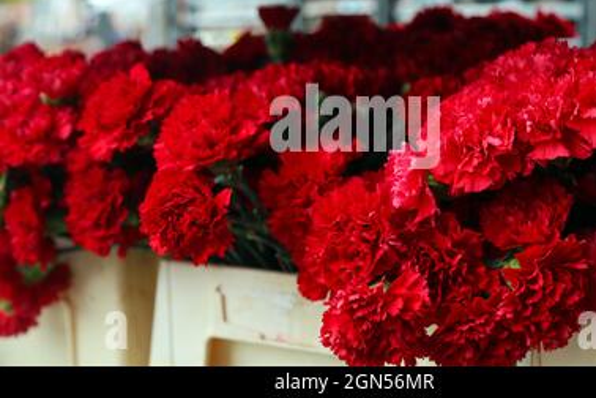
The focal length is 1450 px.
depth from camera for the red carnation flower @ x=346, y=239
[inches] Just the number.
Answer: 35.8
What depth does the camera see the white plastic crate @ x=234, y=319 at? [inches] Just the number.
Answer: 43.4
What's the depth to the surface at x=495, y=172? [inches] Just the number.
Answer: 34.4
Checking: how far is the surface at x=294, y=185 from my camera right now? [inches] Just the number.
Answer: 39.3
